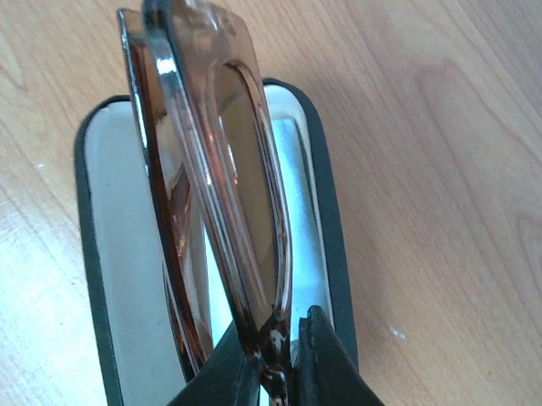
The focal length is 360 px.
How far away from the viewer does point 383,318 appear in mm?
182

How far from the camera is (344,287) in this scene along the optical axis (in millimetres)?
132

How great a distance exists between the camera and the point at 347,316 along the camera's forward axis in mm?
133

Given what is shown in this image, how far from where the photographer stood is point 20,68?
167mm

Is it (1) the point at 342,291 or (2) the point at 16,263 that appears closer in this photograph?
(1) the point at 342,291

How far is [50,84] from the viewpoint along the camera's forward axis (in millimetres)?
169

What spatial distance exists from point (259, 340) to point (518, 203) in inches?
6.87

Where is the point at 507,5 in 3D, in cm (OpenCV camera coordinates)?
(12.2, -10.2, 17.9)

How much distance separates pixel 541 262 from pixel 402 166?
0.301 ft

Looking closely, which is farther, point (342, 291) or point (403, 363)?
point (403, 363)

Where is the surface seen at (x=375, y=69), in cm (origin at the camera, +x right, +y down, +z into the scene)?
(5.3, -6.7, 17.7)

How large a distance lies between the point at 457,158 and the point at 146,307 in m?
0.16

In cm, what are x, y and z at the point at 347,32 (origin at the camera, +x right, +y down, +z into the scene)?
(3.8, -8.5, 17.5)

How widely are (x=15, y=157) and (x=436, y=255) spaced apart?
8.40 inches

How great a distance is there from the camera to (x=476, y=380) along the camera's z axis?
0.611 ft

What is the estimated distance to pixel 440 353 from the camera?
0.18 metres

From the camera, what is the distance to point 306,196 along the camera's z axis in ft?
0.43

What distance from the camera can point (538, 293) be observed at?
186 millimetres

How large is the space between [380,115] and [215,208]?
13.8 cm

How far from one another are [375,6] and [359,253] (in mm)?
124

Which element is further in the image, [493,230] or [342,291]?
[493,230]
